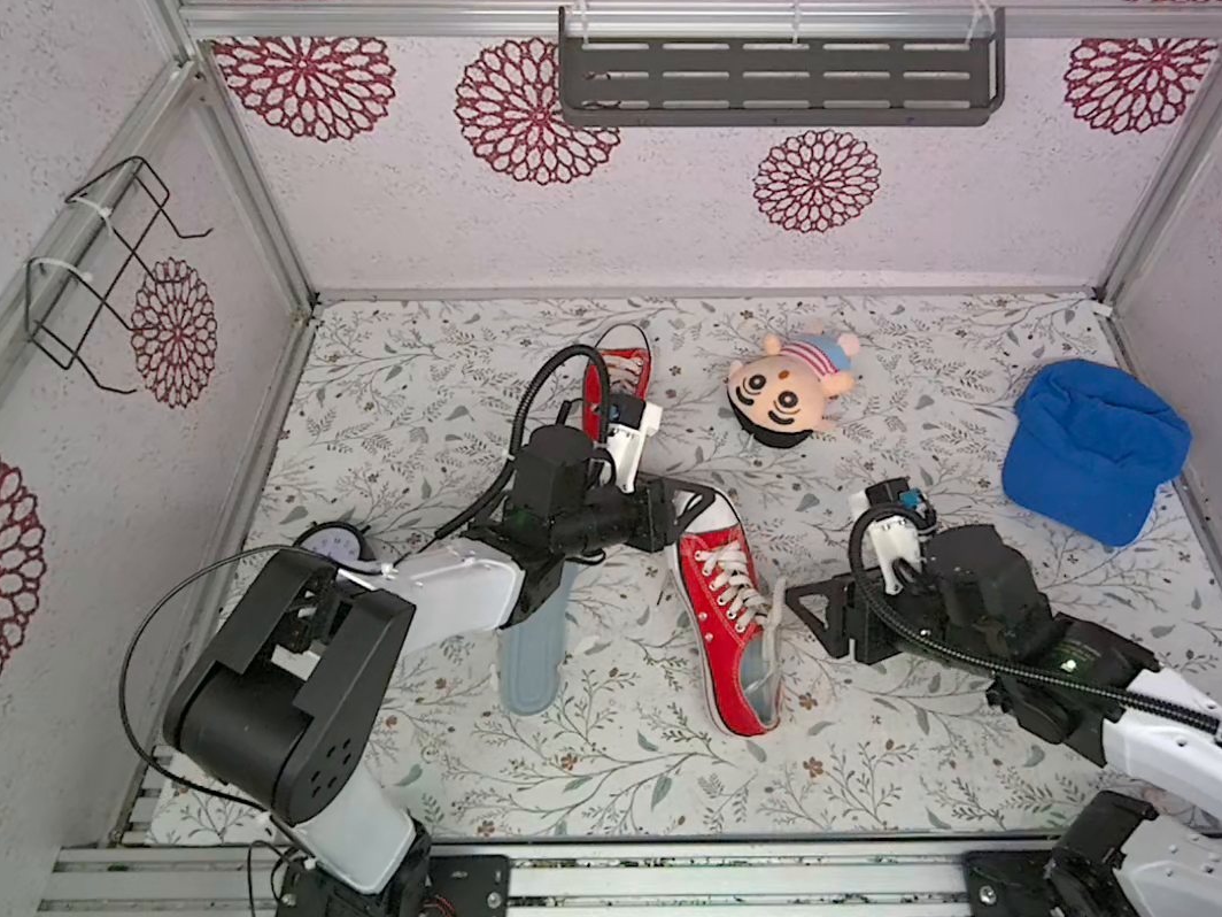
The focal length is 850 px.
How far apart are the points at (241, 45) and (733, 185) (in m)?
0.613
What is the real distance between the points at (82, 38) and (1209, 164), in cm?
126.6
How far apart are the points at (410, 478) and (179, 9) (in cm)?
57.6
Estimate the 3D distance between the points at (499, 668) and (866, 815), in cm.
38.9
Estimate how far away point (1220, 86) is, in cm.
100.7
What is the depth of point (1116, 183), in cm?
114.7
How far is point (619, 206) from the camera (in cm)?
117.0
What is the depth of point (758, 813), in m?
0.808
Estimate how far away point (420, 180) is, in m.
1.129
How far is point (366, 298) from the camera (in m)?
1.251
